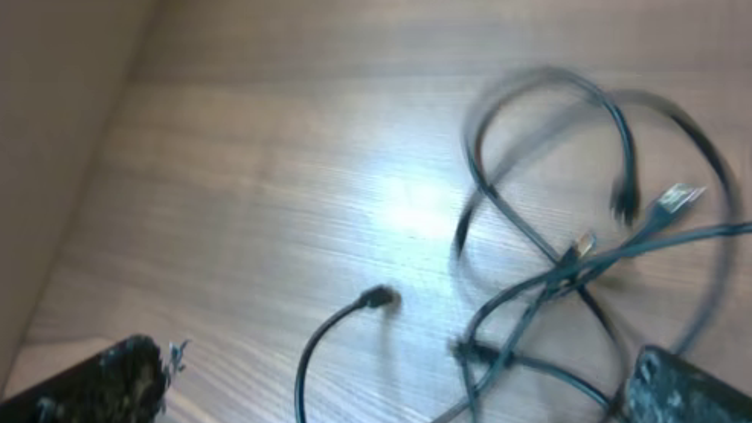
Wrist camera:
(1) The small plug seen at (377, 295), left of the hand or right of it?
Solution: Left
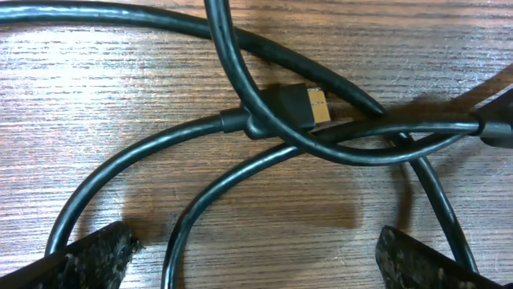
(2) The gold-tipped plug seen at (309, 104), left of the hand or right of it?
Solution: Right
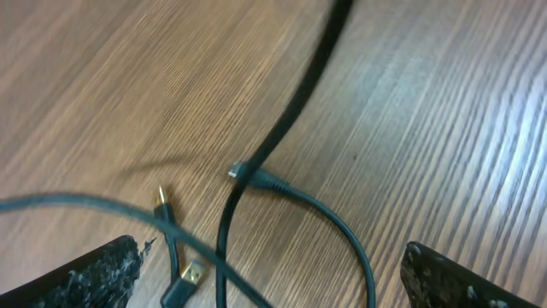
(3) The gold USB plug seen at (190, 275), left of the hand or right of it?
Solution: Left
